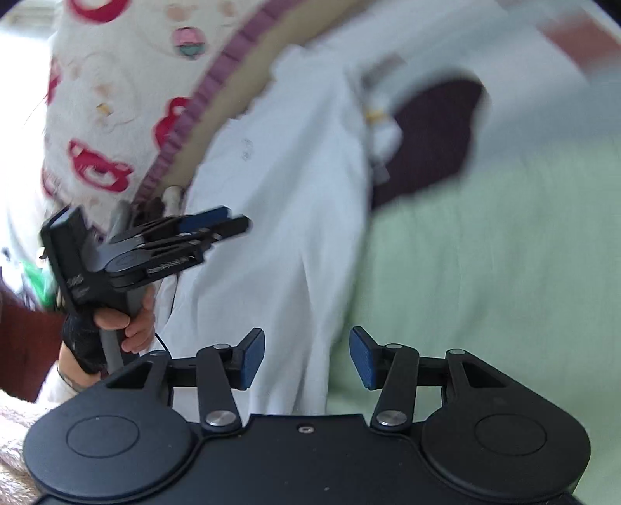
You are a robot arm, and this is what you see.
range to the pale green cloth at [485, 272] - 14.4 cm
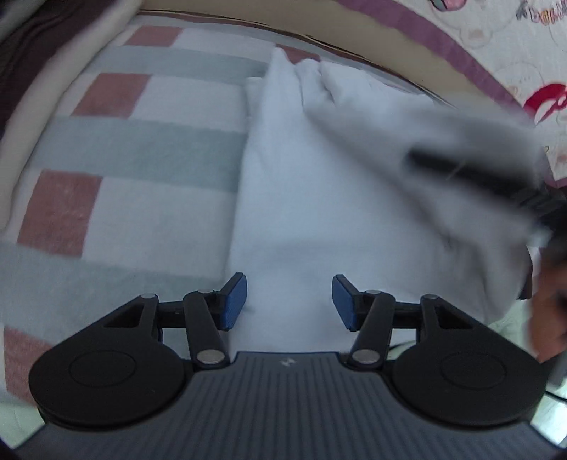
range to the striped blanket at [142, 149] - 18.3 cm
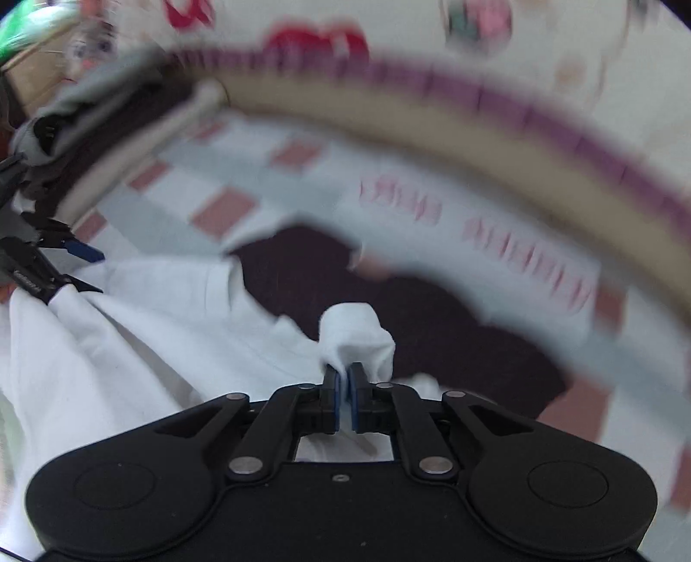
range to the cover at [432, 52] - 26.3 cm
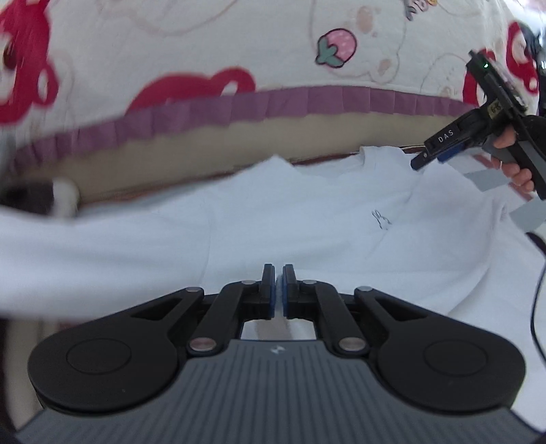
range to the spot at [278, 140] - 41.7 cm
